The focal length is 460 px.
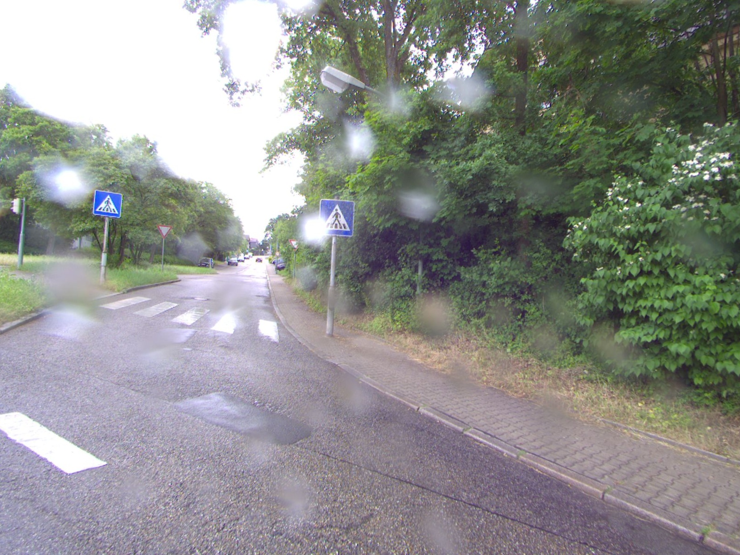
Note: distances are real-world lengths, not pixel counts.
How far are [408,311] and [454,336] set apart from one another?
1659mm

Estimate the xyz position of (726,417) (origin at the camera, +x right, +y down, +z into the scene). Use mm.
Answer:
(4329, 1632, 5359)

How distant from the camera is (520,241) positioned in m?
9.53

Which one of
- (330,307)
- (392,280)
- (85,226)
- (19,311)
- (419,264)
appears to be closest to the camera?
(19,311)

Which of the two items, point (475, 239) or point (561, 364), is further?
point (475, 239)

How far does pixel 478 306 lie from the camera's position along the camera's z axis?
9.48 metres

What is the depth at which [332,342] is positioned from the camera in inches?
407

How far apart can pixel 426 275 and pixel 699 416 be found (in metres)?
6.51

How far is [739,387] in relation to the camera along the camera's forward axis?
5346 mm

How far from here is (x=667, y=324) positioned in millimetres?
5554

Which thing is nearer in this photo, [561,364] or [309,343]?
[561,364]

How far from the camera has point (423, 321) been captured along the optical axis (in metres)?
10.8

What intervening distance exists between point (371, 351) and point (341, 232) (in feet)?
10.2

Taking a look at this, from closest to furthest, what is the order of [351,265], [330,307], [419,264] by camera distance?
[419,264], [351,265], [330,307]

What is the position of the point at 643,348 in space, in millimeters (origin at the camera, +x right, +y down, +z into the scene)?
(3777, 944, 6167)

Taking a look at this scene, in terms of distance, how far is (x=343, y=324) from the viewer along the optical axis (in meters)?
13.1

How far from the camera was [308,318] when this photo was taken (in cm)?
1419

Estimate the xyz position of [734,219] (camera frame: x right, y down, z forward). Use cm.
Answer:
(403, -61, 493)

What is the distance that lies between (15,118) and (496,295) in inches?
1791

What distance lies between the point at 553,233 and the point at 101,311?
35.1ft

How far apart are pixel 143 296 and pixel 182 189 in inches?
256

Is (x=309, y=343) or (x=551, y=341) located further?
(x=309, y=343)

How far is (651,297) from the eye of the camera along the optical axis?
5.76 meters
